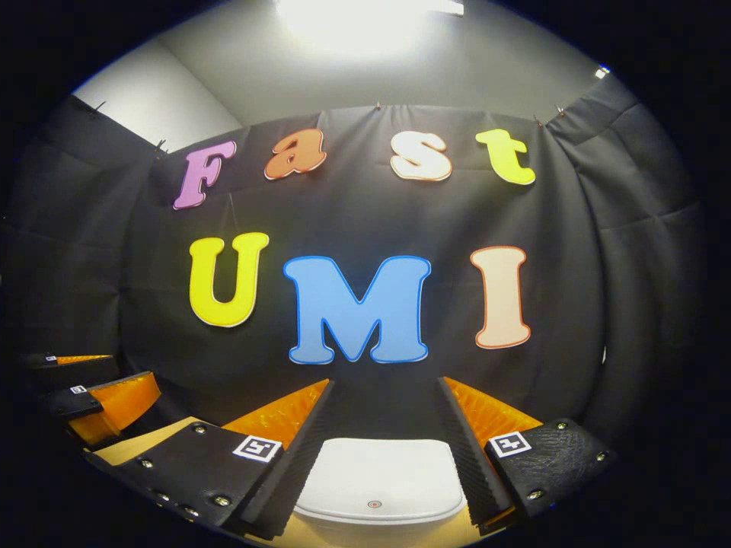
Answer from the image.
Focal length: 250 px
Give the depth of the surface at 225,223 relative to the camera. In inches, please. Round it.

Measured from the camera, the surface at 225,223 is 23 in away.

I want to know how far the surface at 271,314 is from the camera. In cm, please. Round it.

The estimated depth of the surface at 271,314 from the camera is 54 cm.

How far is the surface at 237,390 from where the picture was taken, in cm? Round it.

The distance from the camera to the surface at 237,390 is 51 cm.

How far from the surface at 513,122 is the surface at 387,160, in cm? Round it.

The surface at 513,122 lies at a distance from the surface at 387,160 of about 57 cm.

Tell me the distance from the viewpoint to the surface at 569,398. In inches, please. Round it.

The surface at 569,398 sits 18 in from the camera.

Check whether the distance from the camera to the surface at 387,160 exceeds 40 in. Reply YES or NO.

NO.

